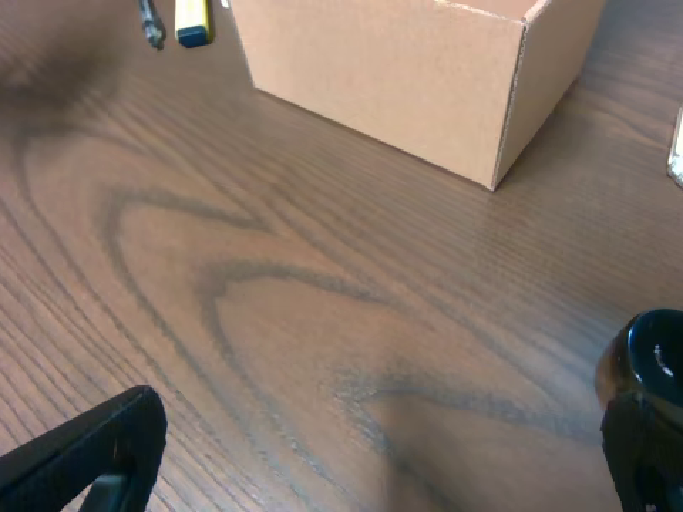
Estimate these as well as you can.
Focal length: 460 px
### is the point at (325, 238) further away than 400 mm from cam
no

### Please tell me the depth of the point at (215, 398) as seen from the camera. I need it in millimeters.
211 mm

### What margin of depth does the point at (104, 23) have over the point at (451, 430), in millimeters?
229 mm

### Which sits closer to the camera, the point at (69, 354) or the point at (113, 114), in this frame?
the point at (69, 354)

